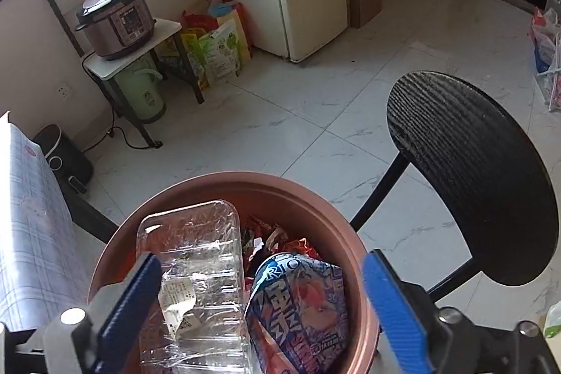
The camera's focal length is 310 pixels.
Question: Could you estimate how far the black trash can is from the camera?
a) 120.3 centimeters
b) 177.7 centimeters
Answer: a

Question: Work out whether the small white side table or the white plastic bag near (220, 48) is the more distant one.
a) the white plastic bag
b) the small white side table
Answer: a

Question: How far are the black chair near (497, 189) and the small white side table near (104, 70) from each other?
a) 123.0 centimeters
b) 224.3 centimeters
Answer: a

